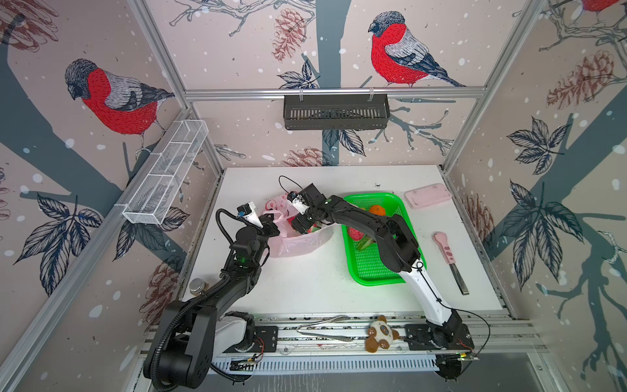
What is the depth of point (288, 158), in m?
1.254
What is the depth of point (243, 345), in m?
0.679
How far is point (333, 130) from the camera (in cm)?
114.5
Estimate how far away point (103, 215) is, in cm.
62.1
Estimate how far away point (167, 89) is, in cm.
89.5
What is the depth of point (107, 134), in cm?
64.1
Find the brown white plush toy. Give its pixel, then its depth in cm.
(380, 334), 72.5 cm
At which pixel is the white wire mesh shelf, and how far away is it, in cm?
(155, 198), 72.7 cm
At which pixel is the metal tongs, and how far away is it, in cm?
(303, 329), 77.4 cm
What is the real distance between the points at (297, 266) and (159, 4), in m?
0.993
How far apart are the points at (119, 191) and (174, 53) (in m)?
0.534
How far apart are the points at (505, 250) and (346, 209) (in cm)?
64.7
